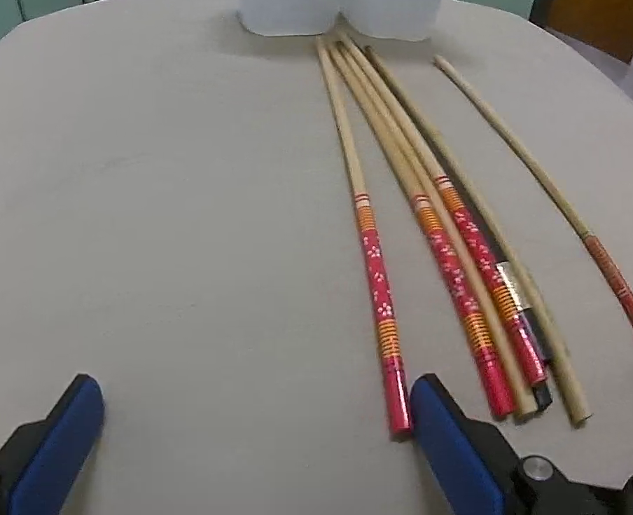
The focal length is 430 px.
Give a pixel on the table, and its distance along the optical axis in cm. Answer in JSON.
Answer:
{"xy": [113, 160], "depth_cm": 17.2}

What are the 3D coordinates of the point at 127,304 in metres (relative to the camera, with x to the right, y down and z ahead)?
(-0.061, 0.015, 0.130)

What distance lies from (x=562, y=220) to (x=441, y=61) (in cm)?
13.9

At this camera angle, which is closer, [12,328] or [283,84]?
[12,328]

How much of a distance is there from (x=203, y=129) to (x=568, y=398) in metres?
0.187

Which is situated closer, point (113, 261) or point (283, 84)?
point (113, 261)

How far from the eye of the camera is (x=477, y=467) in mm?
77

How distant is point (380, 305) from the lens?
13.5 cm

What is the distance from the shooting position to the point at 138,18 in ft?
0.922

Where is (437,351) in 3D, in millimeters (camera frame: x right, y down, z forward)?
(39, 29, 132)

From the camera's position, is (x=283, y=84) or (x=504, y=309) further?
(x=283, y=84)

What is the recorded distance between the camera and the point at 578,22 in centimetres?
203.6

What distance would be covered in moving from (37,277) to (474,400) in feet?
0.506

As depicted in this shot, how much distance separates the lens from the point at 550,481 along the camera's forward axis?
0.068 meters

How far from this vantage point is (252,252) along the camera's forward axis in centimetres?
14.8

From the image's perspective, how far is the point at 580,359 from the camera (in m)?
0.134

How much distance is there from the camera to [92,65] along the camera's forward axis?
229mm

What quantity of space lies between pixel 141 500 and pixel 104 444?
0.019 meters
